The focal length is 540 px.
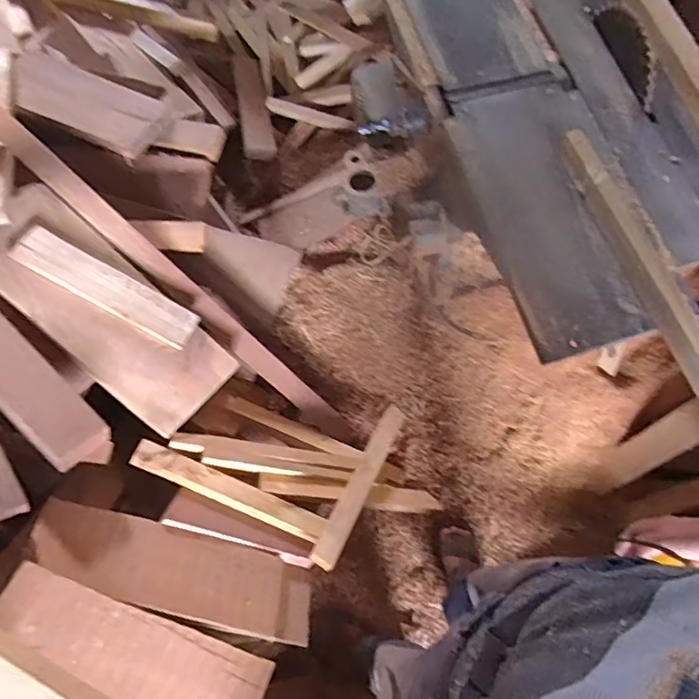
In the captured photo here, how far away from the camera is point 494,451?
1328 millimetres

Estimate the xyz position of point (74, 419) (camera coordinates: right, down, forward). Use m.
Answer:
(-0.463, 0.118, 0.927)

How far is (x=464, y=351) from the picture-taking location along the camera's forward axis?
1.33 metres

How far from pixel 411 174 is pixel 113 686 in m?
1.04

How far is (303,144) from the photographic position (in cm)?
166.9

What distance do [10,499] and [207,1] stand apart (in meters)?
1.87

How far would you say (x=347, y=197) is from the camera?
1107 mm

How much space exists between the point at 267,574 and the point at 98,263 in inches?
27.35

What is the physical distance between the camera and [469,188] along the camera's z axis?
877 millimetres

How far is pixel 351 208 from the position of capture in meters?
1.12

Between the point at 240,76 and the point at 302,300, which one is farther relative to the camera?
the point at 240,76

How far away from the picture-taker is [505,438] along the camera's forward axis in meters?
1.32

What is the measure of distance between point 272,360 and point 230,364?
147 millimetres

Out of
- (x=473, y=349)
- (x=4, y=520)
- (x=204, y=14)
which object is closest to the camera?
(x=4, y=520)

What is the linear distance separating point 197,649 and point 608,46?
1.30 meters

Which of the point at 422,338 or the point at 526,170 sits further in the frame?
the point at 422,338

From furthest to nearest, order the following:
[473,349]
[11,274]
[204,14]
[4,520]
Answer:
[204,14] > [473,349] > [11,274] > [4,520]

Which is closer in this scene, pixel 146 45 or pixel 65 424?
pixel 65 424

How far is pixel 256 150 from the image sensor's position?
1572 millimetres

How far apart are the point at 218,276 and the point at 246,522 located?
0.56 meters

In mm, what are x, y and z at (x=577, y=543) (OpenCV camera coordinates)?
(570, 483, 1329)

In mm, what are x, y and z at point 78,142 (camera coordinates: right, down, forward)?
(-622, -477, 1255)

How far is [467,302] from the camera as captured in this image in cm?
130.2
